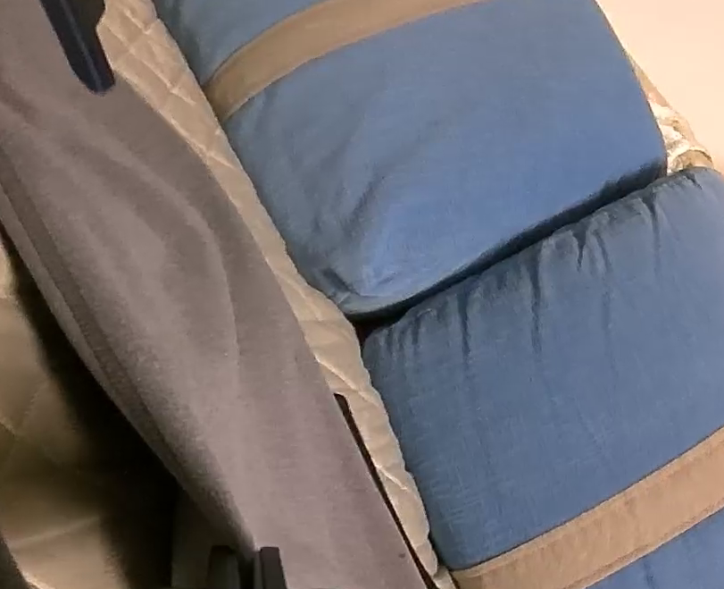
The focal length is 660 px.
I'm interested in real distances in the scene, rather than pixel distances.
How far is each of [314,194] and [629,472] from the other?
0.27m

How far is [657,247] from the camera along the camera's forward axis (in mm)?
419

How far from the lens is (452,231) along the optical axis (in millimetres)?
443

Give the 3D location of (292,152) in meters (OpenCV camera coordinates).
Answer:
(-0.045, -0.098, 0.452)

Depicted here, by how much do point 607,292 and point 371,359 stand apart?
163 millimetres

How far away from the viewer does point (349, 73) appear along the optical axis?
1.476 feet

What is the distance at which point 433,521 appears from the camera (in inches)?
15.72

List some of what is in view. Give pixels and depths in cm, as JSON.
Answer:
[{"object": "pillows", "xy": [556, 248], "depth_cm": 43.1}]

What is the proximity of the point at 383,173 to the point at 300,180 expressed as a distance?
56mm

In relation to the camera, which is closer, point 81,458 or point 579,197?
point 81,458

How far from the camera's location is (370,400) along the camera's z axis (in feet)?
1.34

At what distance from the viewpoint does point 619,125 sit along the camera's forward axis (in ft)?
1.54

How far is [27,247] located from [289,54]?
12.06 inches

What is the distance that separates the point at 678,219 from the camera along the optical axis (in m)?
0.43

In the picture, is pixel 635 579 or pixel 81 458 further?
pixel 635 579

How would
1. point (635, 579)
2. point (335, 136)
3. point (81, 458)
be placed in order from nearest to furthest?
point (81, 458) → point (635, 579) → point (335, 136)

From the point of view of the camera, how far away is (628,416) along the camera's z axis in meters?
0.39

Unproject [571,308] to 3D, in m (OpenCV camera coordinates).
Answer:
(0.134, 0.006, 0.412)
